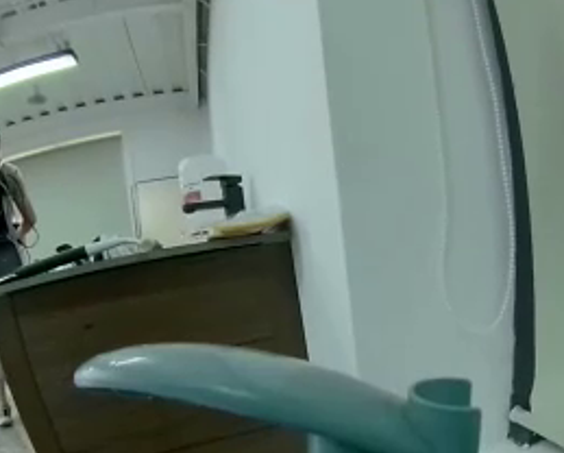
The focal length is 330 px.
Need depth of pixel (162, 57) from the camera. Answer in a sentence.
From the lens, pixel (162, 57) is about 3.793 meters away.
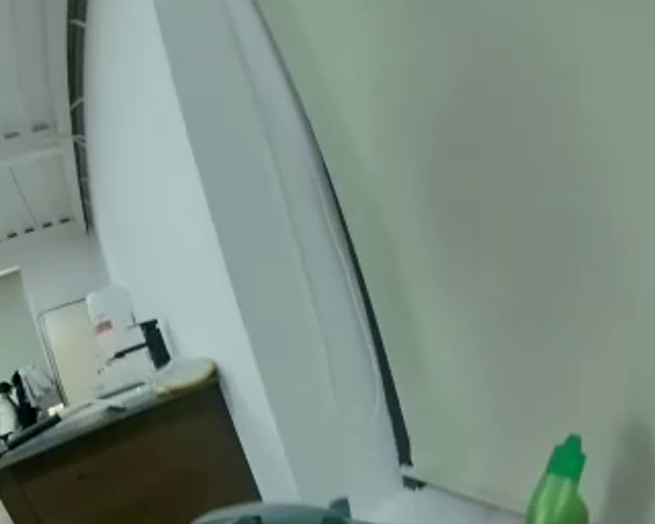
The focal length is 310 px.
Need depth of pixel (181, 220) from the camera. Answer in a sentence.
From the lens, pixel (181, 220) is about 0.524 meters away.
